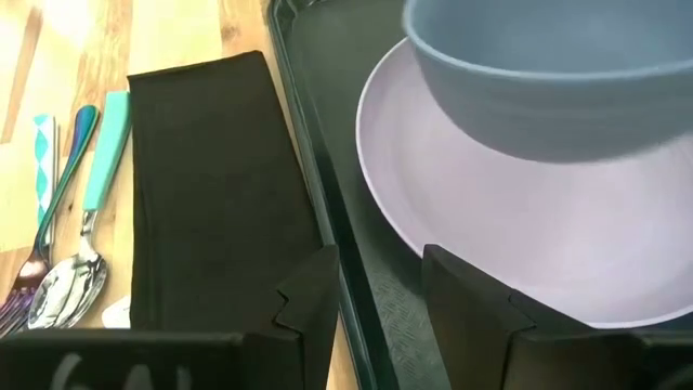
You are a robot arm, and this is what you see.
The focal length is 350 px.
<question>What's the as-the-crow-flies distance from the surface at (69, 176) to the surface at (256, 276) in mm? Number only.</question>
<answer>173</answer>
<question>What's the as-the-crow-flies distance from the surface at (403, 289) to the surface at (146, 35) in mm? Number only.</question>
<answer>349</answer>
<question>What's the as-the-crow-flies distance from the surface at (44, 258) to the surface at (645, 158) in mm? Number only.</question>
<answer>433</answer>
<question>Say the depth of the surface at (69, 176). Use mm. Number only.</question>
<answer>269</answer>
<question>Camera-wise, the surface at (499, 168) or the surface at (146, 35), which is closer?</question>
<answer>surface at (499, 168)</answer>
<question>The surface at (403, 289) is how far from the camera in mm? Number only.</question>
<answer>230</answer>
